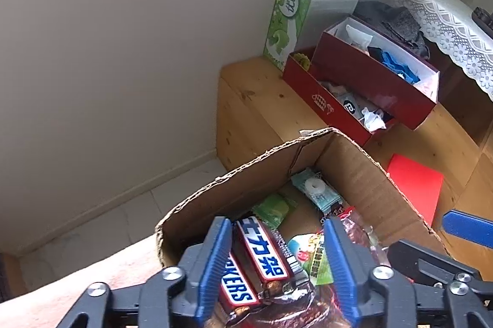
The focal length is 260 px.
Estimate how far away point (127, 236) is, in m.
0.80
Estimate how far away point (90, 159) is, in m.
0.60
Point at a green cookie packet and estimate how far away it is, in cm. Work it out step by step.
Pixel: (274, 208)
Opposite edges: (263, 199), (285, 217)
Size in the image = √((285 - 263)² + (217 - 199)²) = 28 px
Physical size ≈ 2.3 cm
Depth = focal length × physical size / size in the image = 260 × 2.3 / 28 = 21.4 cm
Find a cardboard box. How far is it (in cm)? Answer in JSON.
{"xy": [342, 64], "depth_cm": 57.9}
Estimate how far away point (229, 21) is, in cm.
58.0
